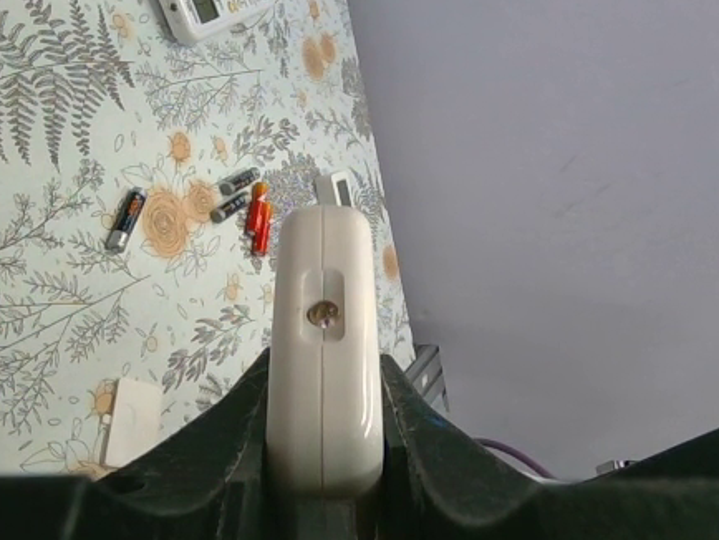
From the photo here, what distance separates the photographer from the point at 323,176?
0.59 m

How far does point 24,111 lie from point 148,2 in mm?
135

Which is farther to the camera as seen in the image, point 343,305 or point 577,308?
point 577,308

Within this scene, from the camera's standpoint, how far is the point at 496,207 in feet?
2.46

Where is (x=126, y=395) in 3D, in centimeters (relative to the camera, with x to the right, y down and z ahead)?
(-13.2, 7.1, 36.0)

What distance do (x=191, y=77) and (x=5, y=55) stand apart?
146mm

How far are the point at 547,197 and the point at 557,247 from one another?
5.7 centimetres

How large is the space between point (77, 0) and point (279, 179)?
0.21 metres

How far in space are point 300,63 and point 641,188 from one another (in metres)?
0.38

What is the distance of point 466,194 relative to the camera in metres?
0.76

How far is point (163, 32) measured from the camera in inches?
16.72

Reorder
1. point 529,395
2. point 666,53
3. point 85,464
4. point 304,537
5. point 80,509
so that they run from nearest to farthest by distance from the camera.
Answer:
point 80,509
point 304,537
point 85,464
point 666,53
point 529,395

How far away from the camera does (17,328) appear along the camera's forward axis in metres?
0.30

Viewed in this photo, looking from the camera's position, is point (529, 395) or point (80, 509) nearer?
point (80, 509)

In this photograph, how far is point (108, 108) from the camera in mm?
373

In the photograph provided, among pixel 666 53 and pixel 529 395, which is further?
pixel 529 395

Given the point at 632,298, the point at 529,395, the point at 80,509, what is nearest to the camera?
the point at 80,509

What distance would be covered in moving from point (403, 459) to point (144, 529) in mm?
52

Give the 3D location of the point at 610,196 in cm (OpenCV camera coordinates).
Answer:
(26.7, -7.8, 70.3)

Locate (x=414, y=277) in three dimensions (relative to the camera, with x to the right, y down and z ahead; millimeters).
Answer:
(68, 10, 809)

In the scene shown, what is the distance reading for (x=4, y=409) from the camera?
0.29 meters

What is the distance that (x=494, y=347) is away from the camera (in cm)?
79.5

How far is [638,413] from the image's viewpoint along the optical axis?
75.0cm
